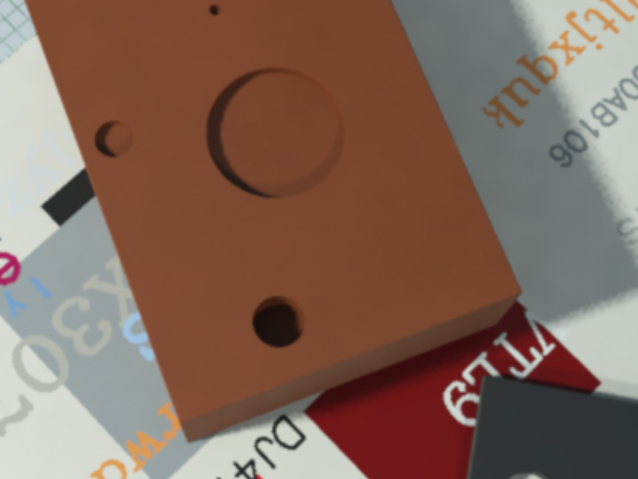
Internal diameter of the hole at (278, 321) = 20 mm
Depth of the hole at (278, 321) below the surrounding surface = 17 mm
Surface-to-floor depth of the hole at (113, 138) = 4 mm
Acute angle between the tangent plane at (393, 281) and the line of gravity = 90 degrees
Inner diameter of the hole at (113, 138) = 15 mm
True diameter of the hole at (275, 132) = 55 mm
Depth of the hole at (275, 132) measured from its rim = 6 mm
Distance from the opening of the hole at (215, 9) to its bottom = 3 mm
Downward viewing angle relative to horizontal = 75 degrees
